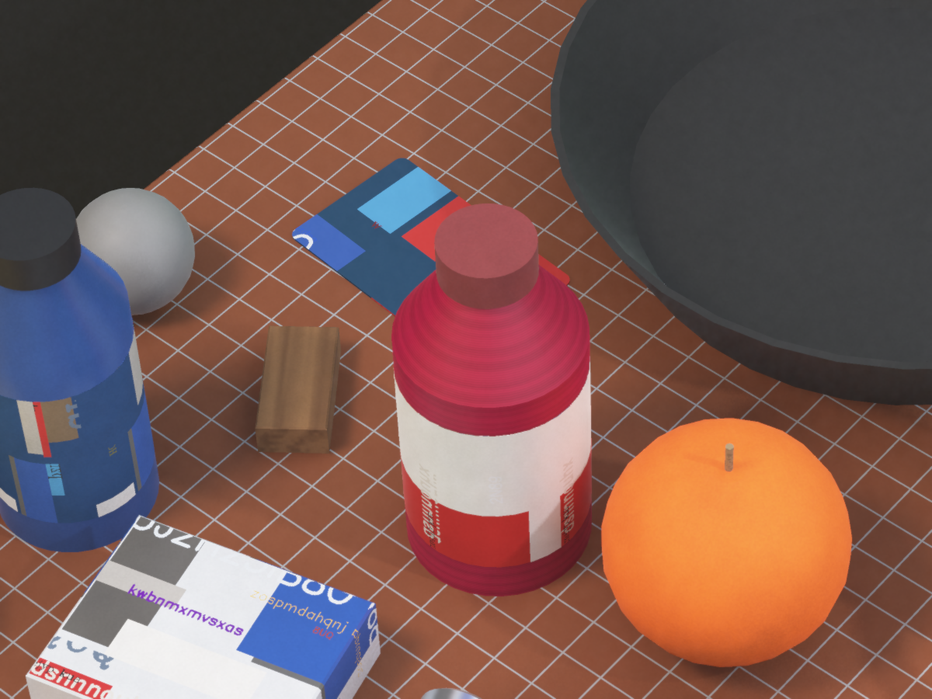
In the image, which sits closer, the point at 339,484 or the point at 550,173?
the point at 339,484

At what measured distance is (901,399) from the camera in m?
1.04

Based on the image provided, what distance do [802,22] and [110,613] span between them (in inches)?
14.30

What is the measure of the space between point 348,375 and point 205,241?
0.08 metres

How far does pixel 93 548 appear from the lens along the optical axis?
1.02 metres

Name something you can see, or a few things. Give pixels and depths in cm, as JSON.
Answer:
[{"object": "block", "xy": [298, 390], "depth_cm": 104.8}, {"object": "bottle", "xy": [67, 385], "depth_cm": 96.5}]

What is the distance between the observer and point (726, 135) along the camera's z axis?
1132mm

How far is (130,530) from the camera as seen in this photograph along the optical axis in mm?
993

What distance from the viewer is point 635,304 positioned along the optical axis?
1.08 metres

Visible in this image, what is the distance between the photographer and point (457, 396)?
3.078 feet

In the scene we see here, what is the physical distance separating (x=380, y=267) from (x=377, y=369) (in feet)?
0.15

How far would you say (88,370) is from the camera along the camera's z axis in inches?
37.98

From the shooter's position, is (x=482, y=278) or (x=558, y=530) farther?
(x=558, y=530)

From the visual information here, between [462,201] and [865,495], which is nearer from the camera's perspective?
[865,495]

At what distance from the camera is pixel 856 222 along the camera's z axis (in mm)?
1101

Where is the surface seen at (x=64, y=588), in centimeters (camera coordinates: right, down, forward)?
(-12.7, 7.5, 101.3)

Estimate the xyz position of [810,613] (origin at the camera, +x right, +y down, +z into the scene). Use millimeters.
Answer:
(102, 78, 950)

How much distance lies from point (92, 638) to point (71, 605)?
0.04 meters
